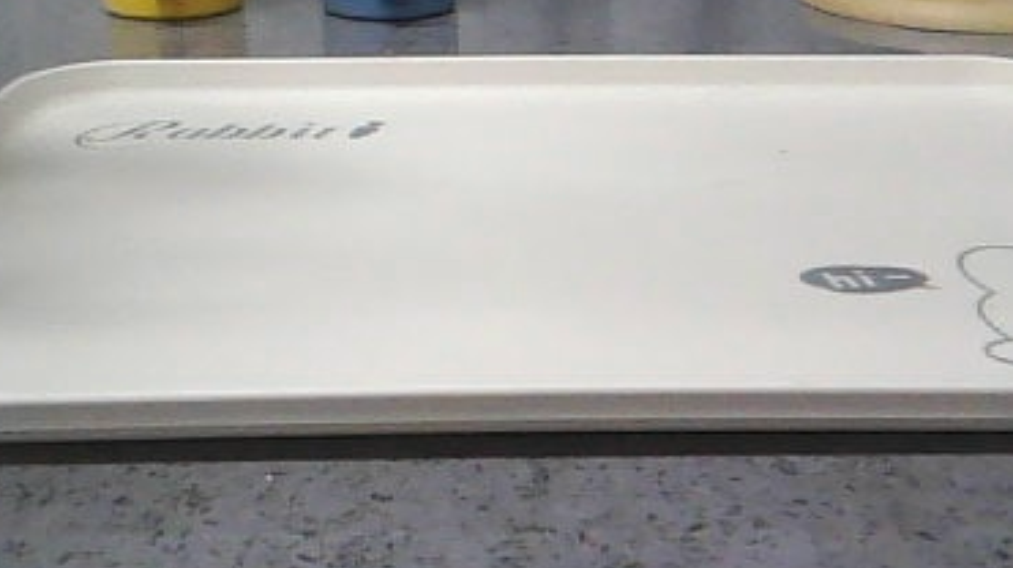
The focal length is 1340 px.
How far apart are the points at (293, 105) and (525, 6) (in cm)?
31.7
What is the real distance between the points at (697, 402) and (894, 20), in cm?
41.7
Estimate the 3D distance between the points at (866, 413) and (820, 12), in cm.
43.5
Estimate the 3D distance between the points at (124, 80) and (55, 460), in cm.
26.4
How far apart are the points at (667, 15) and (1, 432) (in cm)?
58.5
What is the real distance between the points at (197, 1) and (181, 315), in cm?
38.3
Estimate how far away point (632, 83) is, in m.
0.500
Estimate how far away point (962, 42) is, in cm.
61.2
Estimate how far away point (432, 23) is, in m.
0.642
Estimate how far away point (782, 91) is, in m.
0.499
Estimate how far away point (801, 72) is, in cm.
49.9
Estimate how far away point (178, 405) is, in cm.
25.8
